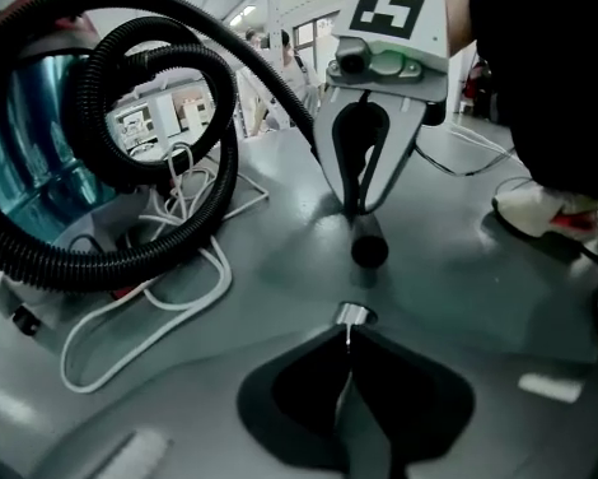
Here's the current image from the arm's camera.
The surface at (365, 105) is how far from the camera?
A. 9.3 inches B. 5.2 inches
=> B
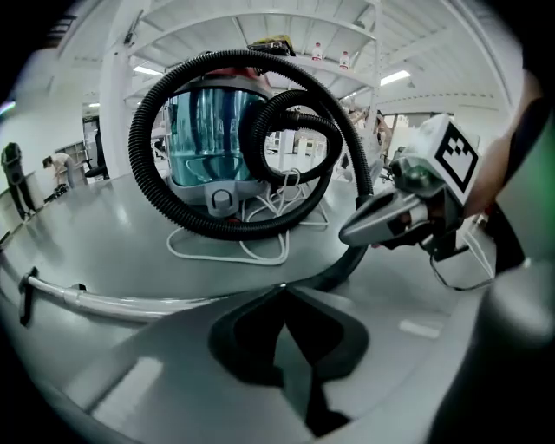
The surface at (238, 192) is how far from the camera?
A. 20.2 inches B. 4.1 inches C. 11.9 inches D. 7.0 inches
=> C
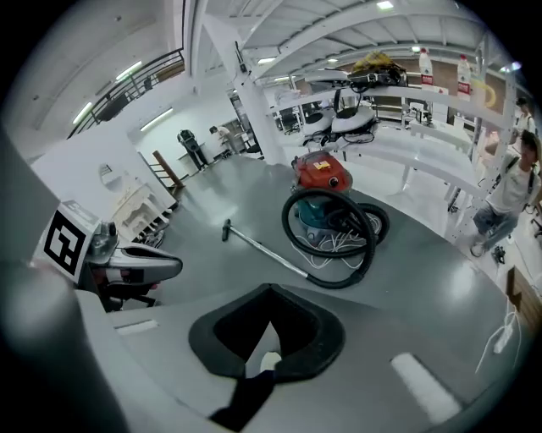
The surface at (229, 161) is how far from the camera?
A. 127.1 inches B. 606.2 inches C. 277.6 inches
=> A
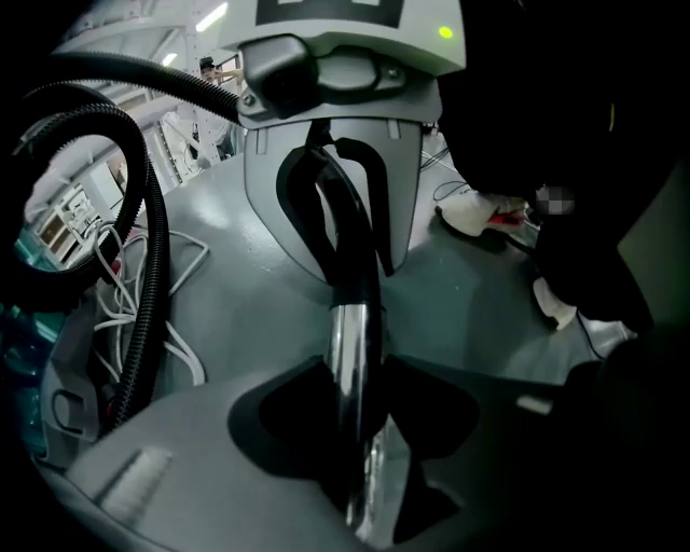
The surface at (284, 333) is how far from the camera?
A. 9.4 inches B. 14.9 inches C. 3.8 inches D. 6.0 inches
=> D
